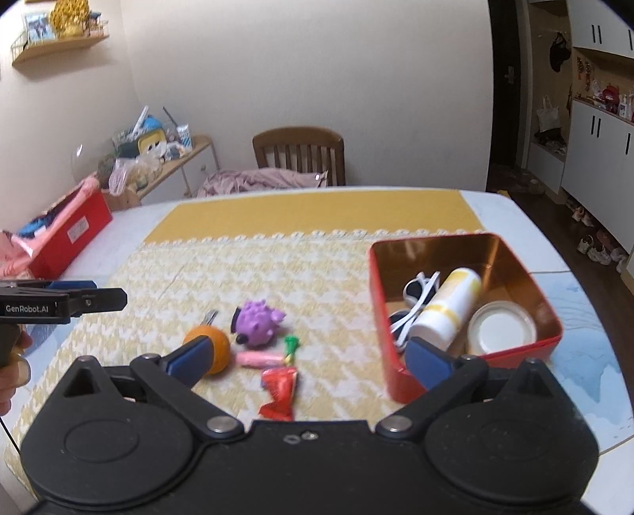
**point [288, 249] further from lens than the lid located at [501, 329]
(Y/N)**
Y

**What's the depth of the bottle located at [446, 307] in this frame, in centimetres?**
26.9 centimetres

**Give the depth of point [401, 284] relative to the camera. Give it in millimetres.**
370 millimetres

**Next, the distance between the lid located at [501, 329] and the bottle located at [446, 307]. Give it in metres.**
0.069 metres

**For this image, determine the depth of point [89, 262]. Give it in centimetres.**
56.4 centimetres

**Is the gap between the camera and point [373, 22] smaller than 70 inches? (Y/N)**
Y

